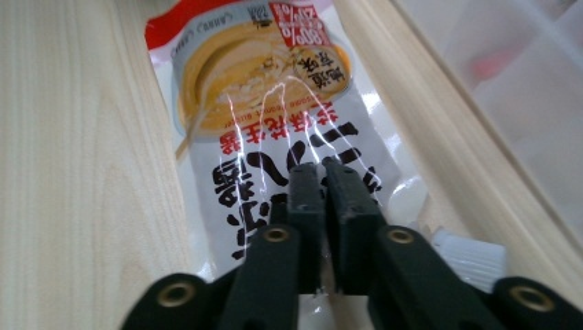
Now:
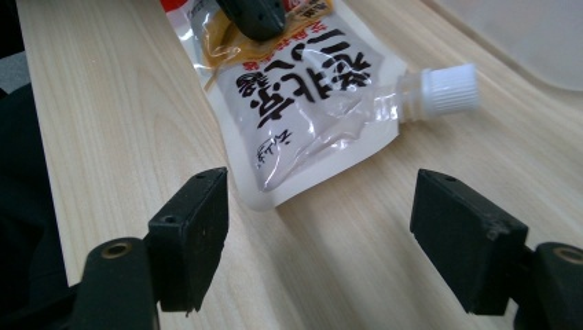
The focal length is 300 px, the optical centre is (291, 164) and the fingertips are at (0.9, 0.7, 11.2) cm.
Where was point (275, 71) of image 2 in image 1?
[264, 177]
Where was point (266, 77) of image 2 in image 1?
[249, 179]
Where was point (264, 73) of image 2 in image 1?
[247, 167]
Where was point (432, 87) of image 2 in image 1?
[447, 255]
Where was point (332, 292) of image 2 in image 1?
out of view
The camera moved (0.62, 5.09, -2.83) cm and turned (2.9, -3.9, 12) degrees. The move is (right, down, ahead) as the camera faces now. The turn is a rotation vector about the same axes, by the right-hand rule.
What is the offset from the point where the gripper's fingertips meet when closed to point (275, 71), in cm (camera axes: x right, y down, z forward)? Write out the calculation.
Same point in image 1: (264, 177)
Lens distortion: small
Corrected for the turn = (264, 177) rotated by (-2.9, 3.9, -12) degrees = (289, 195)
Shift in y = 195 - 71 = 124 px
Pixels from centre = 195 - 164 = 31 px
Depth = (focal length * move down - pixels from centre * move ahead) / shift = (300 * 5.09 - 31 * (-2.83)) / 124 = (1527 - (-87.73)) / 124 = 1614.73 / 124 = 13.0 cm
Right of the camera = (x - centre x) * depth / focal length = (275 - 291) * 13.0 / 300 = -0.7 cm
Down from the camera = (y - centre y) * depth / focal length = (71 - 164) * 13.0 / 300 = -4.0 cm
From the fingertips = (right, down, depth) - fingertips = (-0.7, -4.0, 13.0) - (0.9, 0.7, 11.2) = (-1.6, -4.7, 1.8) cm
Would the fingertips close on that exact spot? no
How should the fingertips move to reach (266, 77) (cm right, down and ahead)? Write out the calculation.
Same point in image 1: (249, 179)
Lens distortion: small
Corrected for the turn = (249, 179) rotated by (-2.9, 3.9, -12) degrees = (275, 200)
Shift in y = 200 - 77 = 123 px
Pixels from centre = 200 - 164 = 36 px
Depth = (focal length * move down - pixels from centre * move ahead) / shift = (300 * 5.09 - 36 * (-2.83)) / 123 = (1527 - (-101.88)) / 123 = 1628.88 / 123 = 13.2 cm
Right of the camera = (x - centre x) * depth / focal length = (266 - 291) * 13.2 / 300 = -1.1 cm
Down from the camera = (y - centre y) * depth / focal length = (77 - 164) * 13.2 / 300 = -3.8 cm
From the fingertips = (right, down, depth) - fingertips = (-1.1, -3.8, 13.2) - (0.9, 0.7, 11.2) = (-2.0, -4.5, 2.0) cm
Would the fingertips close on that exact spot? no
